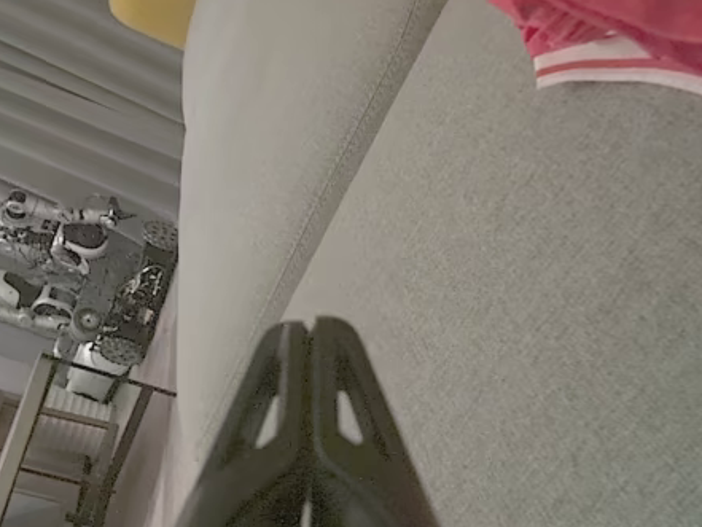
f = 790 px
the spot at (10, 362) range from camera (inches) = 166.7
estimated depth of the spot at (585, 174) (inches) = 9.8
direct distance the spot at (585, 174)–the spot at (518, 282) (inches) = 1.6
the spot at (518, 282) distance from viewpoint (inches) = 10.3
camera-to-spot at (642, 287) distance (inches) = 8.3
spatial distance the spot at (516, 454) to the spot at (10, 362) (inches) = 176.2
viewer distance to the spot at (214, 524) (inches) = 2.8
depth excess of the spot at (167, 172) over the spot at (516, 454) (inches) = 147.1
